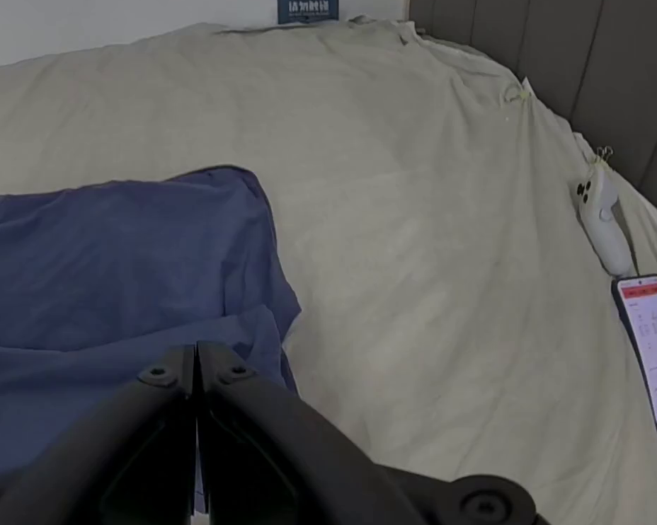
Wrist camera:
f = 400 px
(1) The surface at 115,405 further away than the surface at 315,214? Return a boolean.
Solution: false
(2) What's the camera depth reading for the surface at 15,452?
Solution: 18.9 centimeters
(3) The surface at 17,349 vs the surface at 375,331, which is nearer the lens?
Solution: the surface at 17,349
